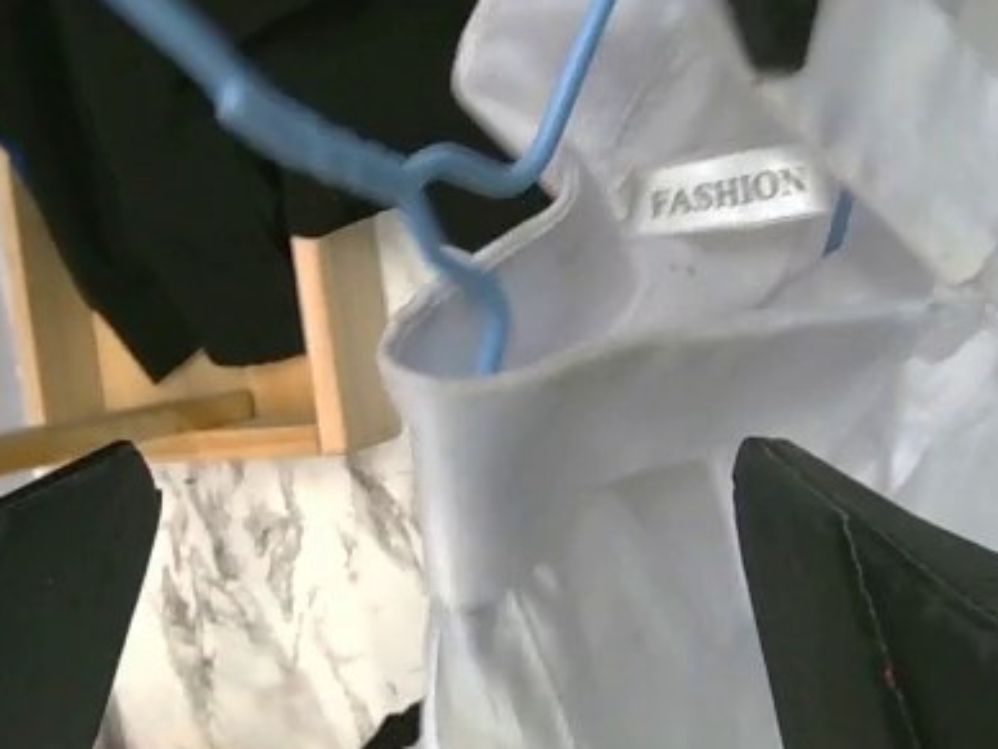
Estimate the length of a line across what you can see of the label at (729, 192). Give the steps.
Physical span ≈ 1.3 cm
Edge pixels: (725, 156), (734, 227)
Apparent span = √((734 - 725)² + (227 - 156)²) = 72 px
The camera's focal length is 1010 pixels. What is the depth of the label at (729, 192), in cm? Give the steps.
Depth = focal length × physical span / apparent span = 1010 × 1.3 / 72 = 18.2 cm
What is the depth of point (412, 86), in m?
0.461
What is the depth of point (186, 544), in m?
0.633
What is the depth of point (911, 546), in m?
0.100
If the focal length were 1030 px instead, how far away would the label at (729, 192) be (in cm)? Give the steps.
Depth = focal length × physical span / apparent span = 1030 × 1.3 / 72 = 18.6 cm
